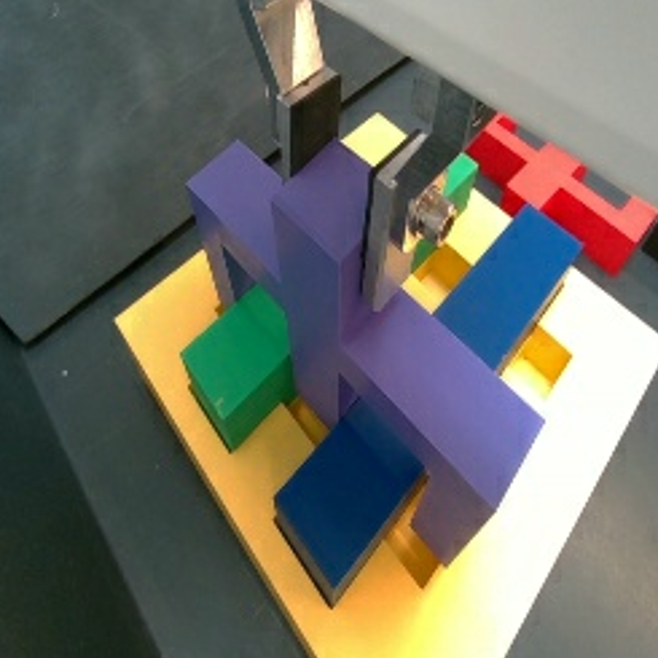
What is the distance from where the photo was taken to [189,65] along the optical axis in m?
0.341

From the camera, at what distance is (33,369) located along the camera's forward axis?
0.290 metres

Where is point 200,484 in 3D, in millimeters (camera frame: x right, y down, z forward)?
(-79, 72, 256)

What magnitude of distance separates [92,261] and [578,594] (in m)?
0.359

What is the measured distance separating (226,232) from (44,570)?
0.141 meters

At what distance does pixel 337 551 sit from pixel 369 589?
35mm

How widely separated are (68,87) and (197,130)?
0.309 ft

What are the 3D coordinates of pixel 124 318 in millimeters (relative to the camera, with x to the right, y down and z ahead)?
(-121, -5, 245)

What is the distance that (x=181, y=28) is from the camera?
1.099 ft

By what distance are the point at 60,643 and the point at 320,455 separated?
120 mm

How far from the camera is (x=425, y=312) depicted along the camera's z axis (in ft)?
0.504

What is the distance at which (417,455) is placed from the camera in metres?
0.145

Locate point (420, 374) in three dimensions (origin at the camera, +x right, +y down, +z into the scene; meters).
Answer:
(0.031, 0.012, 0.143)

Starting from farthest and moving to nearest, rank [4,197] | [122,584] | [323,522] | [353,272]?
[4,197]
[122,584]
[323,522]
[353,272]

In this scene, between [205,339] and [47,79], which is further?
[47,79]

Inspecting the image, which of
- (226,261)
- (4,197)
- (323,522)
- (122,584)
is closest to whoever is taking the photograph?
(323,522)

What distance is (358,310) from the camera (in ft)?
0.468

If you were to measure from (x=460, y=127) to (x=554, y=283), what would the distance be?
0.160m

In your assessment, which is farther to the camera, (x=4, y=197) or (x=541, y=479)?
(x=4, y=197)

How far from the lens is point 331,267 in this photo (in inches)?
4.91

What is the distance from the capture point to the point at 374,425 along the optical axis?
0.184 metres

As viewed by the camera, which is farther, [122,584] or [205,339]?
[122,584]

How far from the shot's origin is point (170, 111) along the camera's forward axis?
335mm
